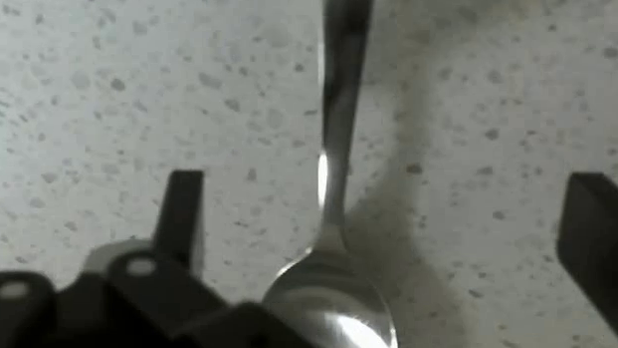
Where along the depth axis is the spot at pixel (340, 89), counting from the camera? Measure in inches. 6.6 inches
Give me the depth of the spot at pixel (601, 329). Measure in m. 0.204 meters
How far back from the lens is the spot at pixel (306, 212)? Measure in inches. 7.5 inches
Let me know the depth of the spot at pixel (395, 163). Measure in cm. 18.0 centimeters
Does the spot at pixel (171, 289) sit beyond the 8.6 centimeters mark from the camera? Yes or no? Yes
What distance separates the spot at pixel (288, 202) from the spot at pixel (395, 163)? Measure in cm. 3.0 centimeters
